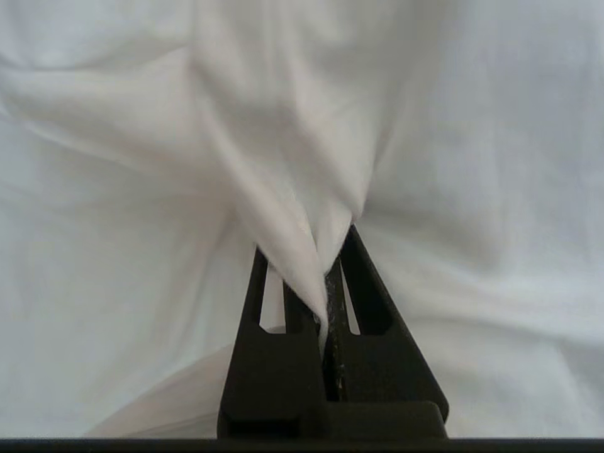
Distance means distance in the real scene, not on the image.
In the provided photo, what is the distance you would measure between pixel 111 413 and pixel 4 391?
4.13 inches

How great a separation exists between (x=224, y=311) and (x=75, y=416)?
0.149 meters

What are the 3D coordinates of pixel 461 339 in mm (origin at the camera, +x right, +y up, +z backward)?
(87, -62, -229)

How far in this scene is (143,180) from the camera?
28.8 cm

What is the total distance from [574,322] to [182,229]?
0.792 feet

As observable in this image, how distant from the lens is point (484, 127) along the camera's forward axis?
0.222 metres

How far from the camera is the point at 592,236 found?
224 mm

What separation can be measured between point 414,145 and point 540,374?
0.143 metres

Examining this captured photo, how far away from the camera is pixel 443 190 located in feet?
0.737

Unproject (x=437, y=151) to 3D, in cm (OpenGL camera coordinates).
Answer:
(7.2, 4.0, -22.5)

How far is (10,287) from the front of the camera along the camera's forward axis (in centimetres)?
31.4

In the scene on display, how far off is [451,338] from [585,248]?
8.5 centimetres

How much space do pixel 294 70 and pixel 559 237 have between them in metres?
0.166

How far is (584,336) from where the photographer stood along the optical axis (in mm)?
227

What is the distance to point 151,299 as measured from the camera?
28.1 cm

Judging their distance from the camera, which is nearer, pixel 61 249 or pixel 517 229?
pixel 517 229

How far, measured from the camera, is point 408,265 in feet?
0.759

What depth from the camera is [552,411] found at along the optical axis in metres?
0.230

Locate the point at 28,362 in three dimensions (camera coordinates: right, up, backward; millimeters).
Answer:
(-216, -107, -306)

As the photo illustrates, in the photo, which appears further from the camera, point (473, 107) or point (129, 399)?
point (129, 399)
